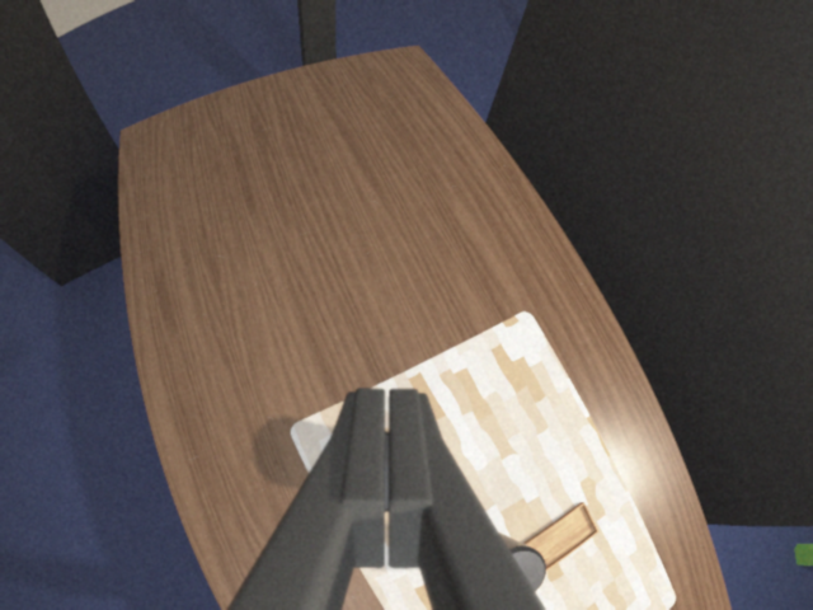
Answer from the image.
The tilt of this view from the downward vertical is 23 degrees.
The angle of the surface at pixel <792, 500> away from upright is 0 degrees.
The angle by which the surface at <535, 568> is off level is 0 degrees.
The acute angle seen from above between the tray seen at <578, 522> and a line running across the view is 27 degrees.
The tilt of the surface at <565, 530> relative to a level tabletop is 1 degree.
